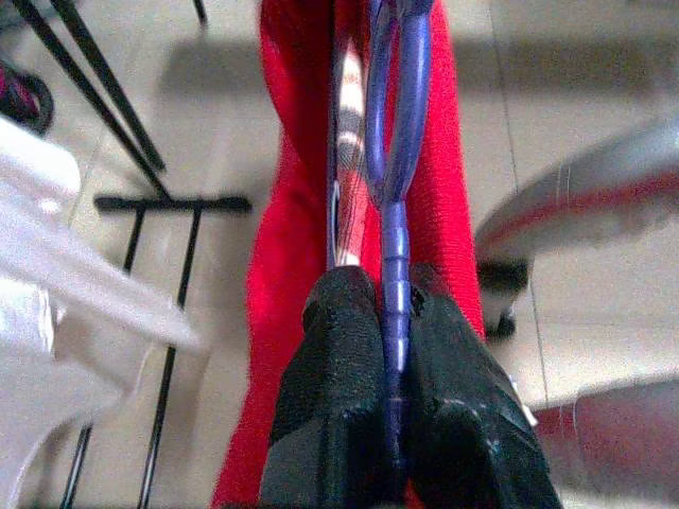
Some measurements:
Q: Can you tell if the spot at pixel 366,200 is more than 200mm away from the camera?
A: No
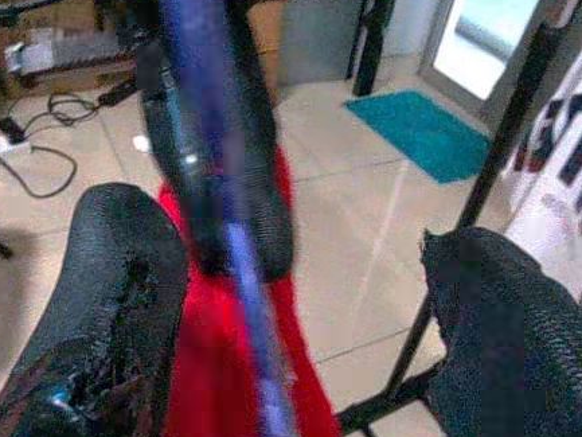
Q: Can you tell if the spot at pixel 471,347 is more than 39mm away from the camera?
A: Yes
